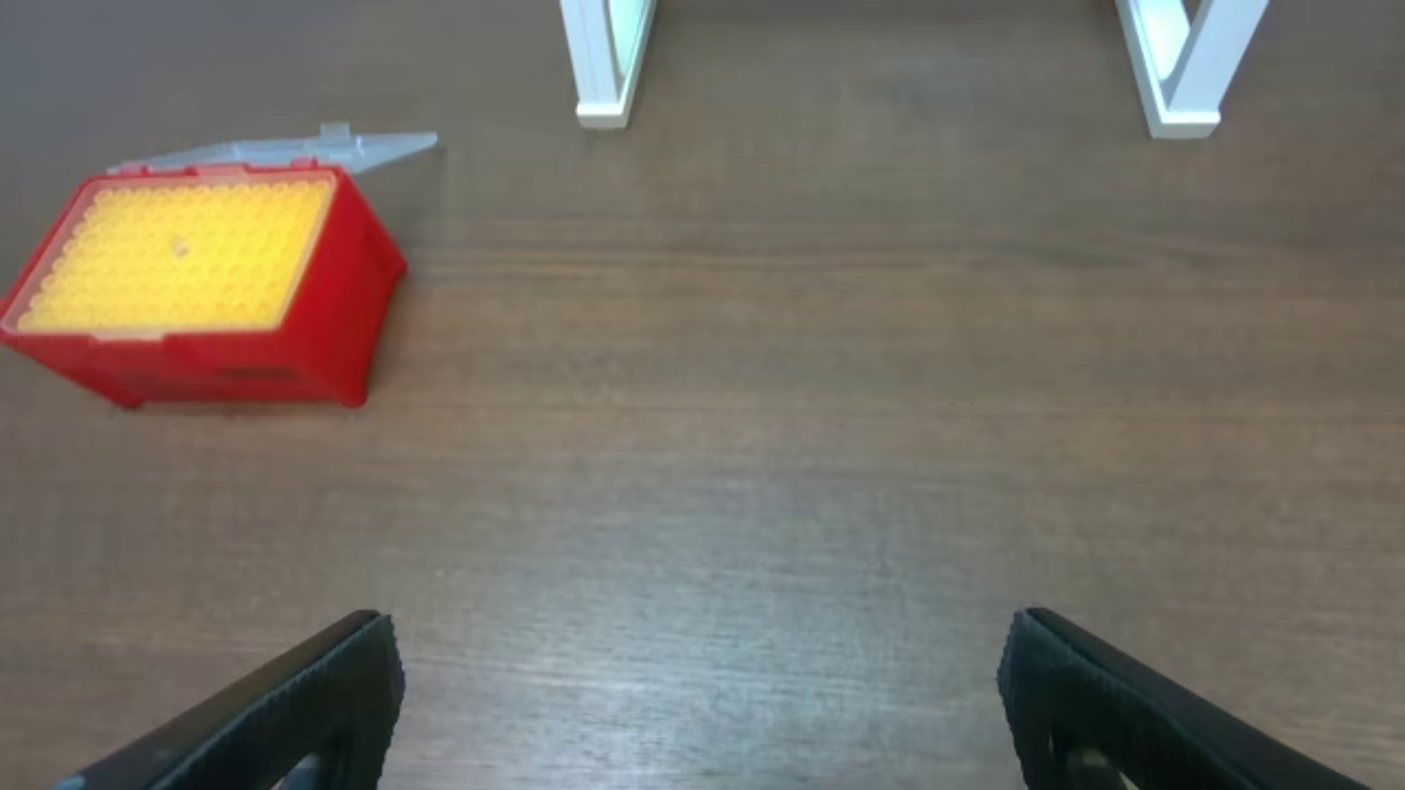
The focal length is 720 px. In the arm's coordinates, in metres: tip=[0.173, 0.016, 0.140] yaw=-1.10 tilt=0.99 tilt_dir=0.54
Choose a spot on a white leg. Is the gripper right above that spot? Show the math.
White leg: at (1188, 53)
Going straight down, the gripper lands at: (749, 717)
Offset right in the image: about 0.196 m
Offset up in the image: about 0.267 m
Image right, in the arm's axes = (cos(yaw), sin(yaw)) = (cos(-1.10), sin(-1.10)) = (0.454, -0.891)
Image up, in the arm's axes = (-sin(yaw), cos(yaw)) = (0.891, 0.454)
Move = offset right * image right + offset up * image up = 0.196 * (0.454, -0.891) + 0.267 * (0.891, 0.454) = (0.327, -0.053) m
Target = tip + move = (0.173, 0.016) + (0.327, -0.053) = (0.500, -0.037) m
Distance to move = sqrt(0.327^2 + (-0.053)^2) = 0.331 m
Lined up (within 0.02 m)? 0.331 >= 0.02, so no
